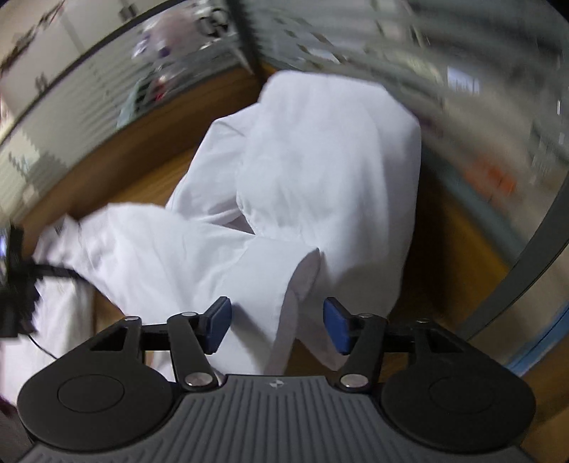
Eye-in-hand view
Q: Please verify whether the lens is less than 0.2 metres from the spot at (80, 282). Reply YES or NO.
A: NO
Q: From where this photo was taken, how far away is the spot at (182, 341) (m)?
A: 0.082 metres
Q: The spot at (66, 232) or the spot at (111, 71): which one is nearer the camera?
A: the spot at (111, 71)
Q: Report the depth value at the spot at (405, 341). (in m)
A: 0.085 metres
